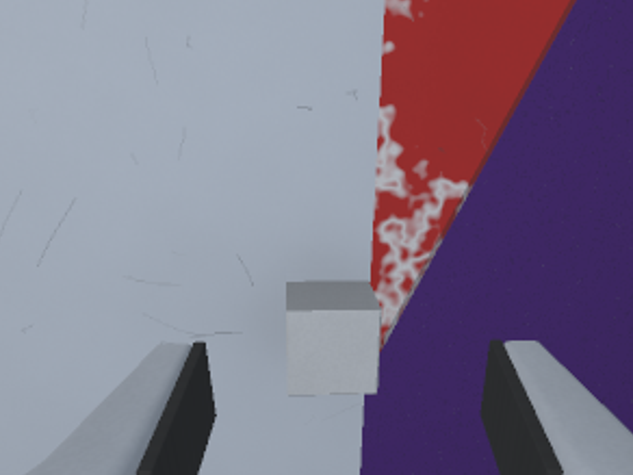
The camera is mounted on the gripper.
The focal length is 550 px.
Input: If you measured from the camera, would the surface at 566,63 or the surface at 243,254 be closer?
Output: surface at 243,254
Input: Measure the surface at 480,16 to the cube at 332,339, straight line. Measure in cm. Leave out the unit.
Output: 7.5
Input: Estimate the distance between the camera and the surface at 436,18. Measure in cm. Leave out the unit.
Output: 12.1
